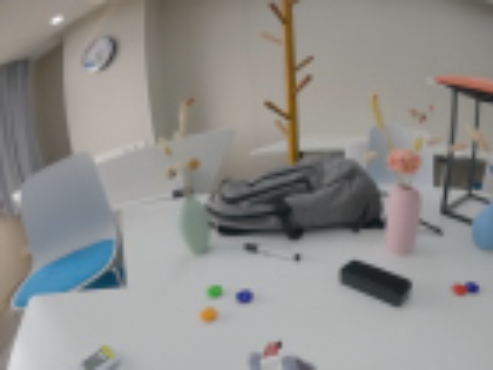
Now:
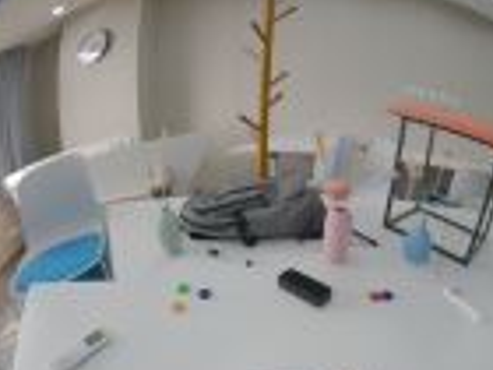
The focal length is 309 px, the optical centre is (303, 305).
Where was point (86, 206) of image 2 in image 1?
[97, 211]
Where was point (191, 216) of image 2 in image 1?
[220, 208]
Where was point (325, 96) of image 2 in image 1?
[347, 92]
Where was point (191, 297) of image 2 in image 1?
[227, 302]
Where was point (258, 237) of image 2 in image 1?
[304, 228]
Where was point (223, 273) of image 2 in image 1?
[265, 270]
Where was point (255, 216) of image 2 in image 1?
[299, 202]
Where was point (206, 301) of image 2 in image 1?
[246, 305]
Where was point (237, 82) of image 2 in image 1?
[254, 82]
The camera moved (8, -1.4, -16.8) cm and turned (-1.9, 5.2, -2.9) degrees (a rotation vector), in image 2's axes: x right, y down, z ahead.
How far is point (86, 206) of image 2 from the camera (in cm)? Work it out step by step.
Match in image 1: (97, 211)
Lens distortion: too large to triangulate
Depth ≈ 104.1 cm
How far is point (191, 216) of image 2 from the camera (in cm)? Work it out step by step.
Match in image 1: (220, 208)
Lens distortion: too large to triangulate
Depth ≈ 88.6 cm
